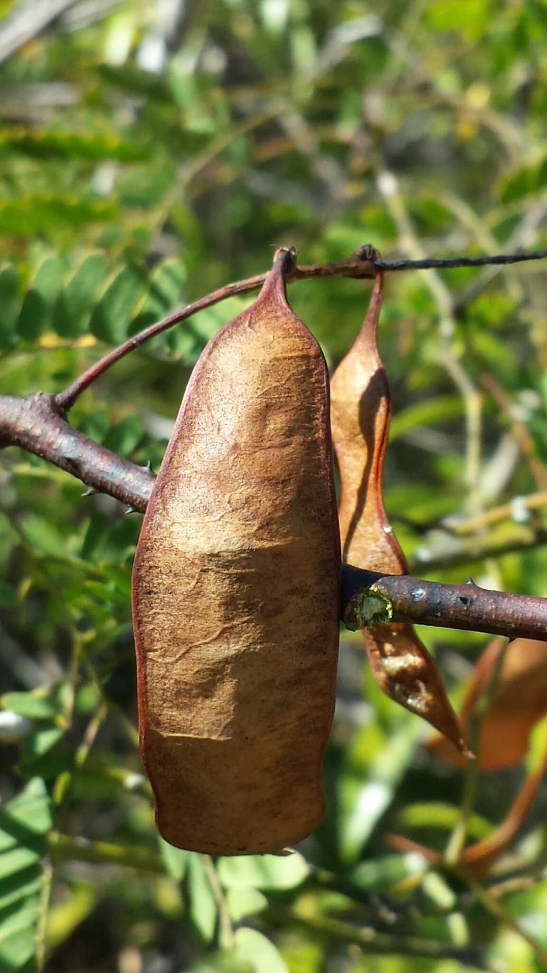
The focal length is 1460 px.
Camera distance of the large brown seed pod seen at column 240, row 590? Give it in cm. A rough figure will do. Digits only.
18
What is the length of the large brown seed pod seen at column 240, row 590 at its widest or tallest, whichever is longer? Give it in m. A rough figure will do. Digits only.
0.07
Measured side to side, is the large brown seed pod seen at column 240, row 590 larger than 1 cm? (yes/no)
Yes
